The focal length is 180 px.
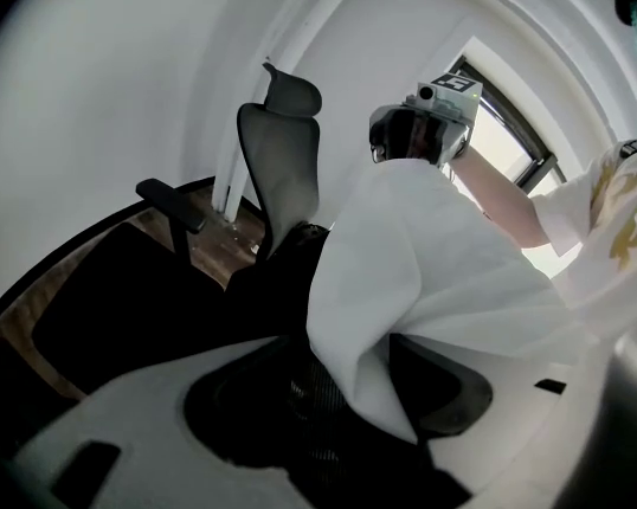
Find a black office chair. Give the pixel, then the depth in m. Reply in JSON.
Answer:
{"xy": [278, 161], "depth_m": 0.608}

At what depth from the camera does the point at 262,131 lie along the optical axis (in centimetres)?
50.0

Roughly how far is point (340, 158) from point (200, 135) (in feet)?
3.48

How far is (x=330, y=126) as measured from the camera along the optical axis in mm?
911

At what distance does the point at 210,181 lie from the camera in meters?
1.53

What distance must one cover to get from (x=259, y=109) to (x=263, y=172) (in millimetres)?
203

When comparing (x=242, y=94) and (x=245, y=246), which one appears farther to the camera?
(x=245, y=246)

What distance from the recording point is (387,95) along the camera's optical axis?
2.306 ft

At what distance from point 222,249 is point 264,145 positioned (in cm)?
112.1

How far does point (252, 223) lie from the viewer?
5.595 feet

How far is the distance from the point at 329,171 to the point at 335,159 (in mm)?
85

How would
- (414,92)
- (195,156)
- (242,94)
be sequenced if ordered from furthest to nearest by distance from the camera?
(195,156)
(242,94)
(414,92)

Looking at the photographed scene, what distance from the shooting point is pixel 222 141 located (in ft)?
4.14

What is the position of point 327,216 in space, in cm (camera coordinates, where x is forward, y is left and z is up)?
(124.6, -6.0, 27.3)

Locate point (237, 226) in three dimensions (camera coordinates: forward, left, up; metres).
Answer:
(1.601, 0.755, 0.253)

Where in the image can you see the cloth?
[370, 304]

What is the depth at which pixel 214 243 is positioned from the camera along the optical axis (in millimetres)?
1413

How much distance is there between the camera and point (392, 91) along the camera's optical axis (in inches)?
26.89

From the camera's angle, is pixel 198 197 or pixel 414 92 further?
pixel 198 197
